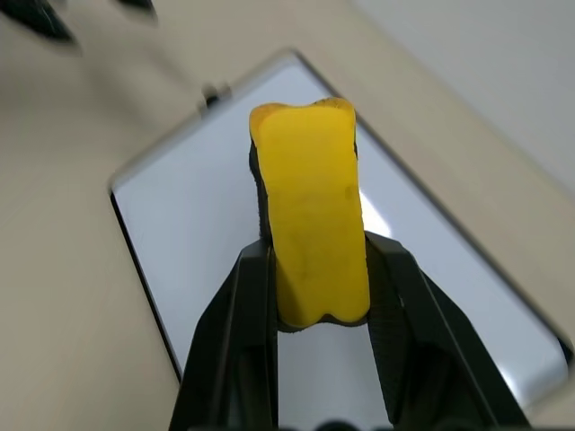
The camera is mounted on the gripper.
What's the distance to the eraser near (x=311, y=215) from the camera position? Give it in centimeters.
8.5

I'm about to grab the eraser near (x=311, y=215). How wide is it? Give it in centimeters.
2.3

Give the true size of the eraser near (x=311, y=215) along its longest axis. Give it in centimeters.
5.3

